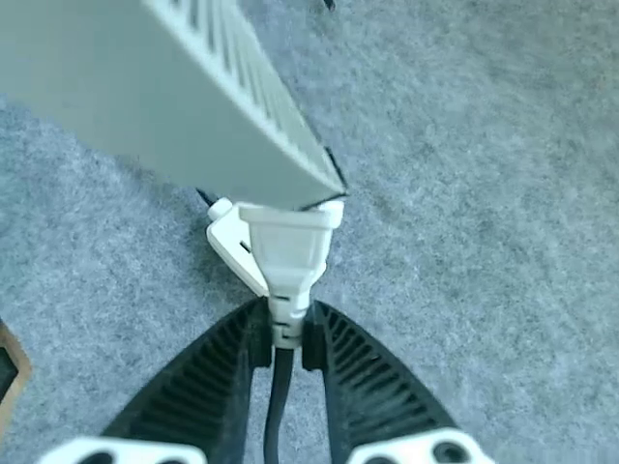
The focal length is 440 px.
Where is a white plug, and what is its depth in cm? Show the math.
Pixel: (228, 231)
Edge pixels: (217, 200), (243, 282)
Size in the image = √((243 - 217)² + (282 - 200)²) = 86 px
Actual size ≈ 3.9 cm
Depth = focal length × actual size / size in the image = 440 × 3.9 / 86 = 20.0 cm
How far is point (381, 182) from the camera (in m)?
0.221
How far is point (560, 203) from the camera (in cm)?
22.7
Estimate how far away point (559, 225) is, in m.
0.223
